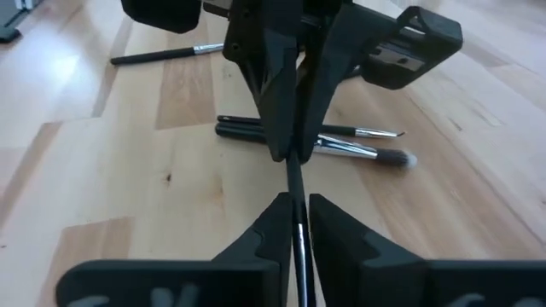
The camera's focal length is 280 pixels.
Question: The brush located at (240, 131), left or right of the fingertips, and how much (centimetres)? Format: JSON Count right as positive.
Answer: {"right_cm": -3.5}

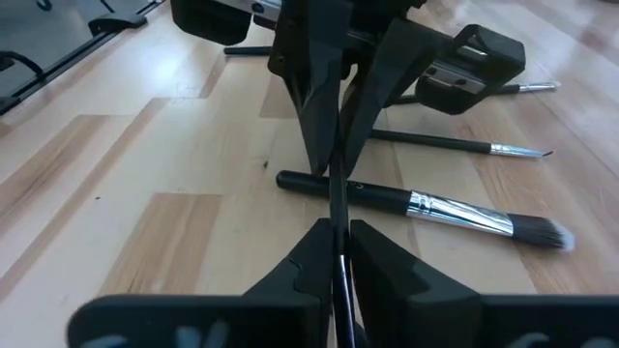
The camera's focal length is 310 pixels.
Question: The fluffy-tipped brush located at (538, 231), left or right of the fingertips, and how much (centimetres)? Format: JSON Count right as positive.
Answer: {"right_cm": 8.9}

